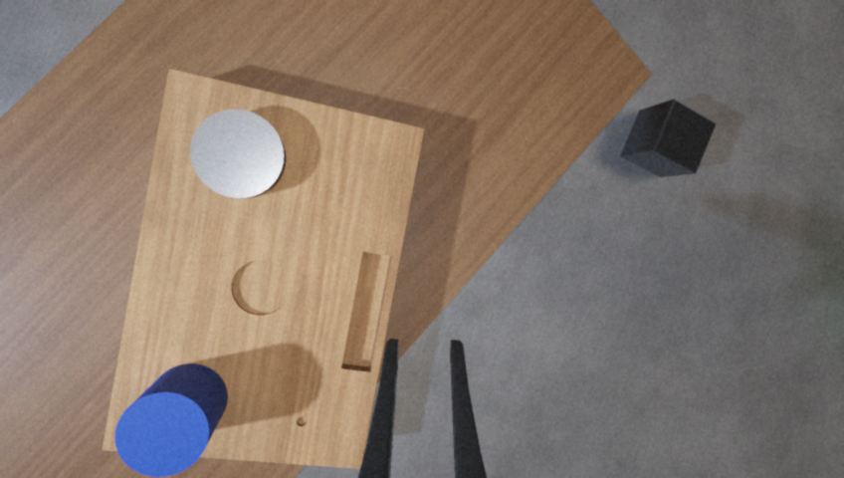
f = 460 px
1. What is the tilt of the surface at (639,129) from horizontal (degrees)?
90°
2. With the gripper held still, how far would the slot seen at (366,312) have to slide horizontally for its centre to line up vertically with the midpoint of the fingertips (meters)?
0.019 metres
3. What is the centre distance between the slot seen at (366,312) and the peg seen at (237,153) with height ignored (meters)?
0.114 metres
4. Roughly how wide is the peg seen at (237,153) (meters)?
0.047 metres
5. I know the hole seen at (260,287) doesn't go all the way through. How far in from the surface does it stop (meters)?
0.003 metres
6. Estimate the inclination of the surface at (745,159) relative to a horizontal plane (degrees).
0°
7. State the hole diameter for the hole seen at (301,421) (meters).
0.006 metres
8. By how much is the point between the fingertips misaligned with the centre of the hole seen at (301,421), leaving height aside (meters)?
0.094 metres
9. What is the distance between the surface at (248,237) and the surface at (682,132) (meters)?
0.289 metres
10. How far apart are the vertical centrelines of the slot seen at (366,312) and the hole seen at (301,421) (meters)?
0.075 metres
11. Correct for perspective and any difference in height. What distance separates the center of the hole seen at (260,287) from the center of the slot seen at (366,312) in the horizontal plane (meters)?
0.063 metres
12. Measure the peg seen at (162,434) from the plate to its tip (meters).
0.043 metres
